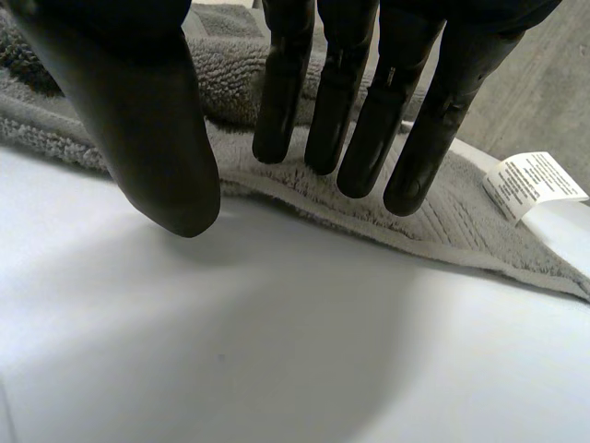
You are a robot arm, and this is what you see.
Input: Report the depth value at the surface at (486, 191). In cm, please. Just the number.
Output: 23
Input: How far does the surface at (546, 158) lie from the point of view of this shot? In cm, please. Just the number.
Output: 22
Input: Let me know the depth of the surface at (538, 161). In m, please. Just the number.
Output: 0.22
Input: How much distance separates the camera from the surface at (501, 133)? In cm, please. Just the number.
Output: 49
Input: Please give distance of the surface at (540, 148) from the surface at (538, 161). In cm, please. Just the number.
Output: 30
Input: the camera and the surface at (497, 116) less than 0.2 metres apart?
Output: no
